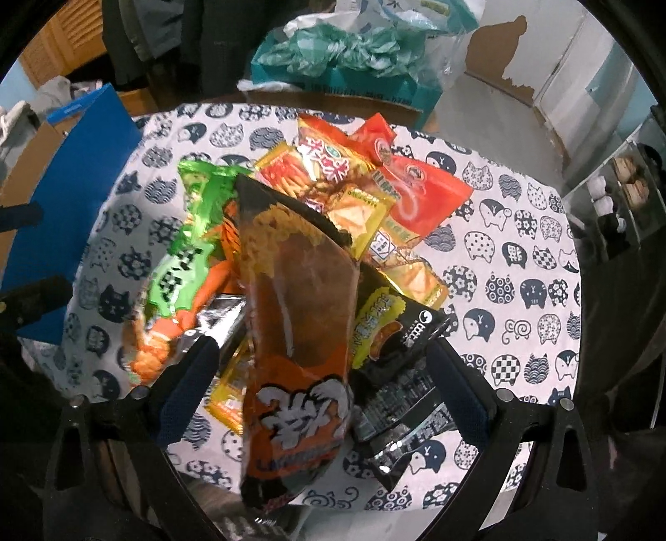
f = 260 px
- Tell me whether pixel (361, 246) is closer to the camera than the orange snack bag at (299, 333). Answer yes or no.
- No
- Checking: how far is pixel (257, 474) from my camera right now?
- Roughly 8.6 centimetres from the viewpoint.
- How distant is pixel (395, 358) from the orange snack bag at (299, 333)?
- Estimated: 10.4 centimetres.
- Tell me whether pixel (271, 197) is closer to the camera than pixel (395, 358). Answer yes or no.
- Yes
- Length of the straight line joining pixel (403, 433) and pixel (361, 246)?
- Somewhere around 14.2 centimetres.
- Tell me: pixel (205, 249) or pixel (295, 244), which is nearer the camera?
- Closer: pixel (295, 244)
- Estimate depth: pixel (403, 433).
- I'd say 15.0 centimetres.
